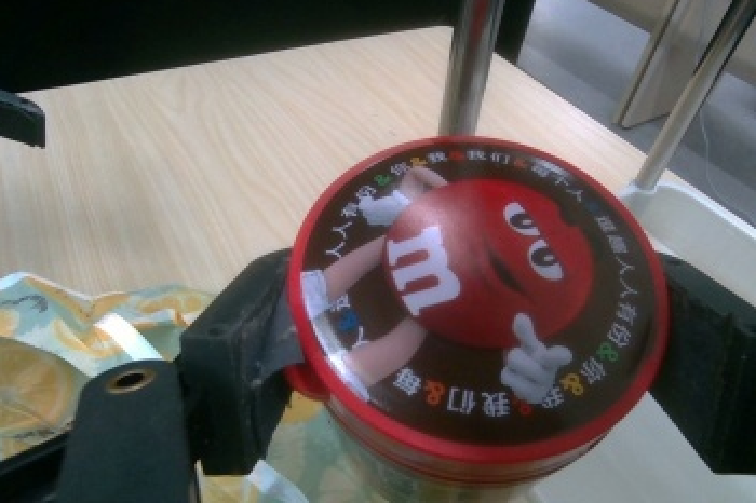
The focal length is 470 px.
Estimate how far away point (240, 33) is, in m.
0.755
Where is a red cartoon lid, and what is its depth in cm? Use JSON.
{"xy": [476, 288], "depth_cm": 7.7}
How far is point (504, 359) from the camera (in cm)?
7.1
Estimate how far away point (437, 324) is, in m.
0.073
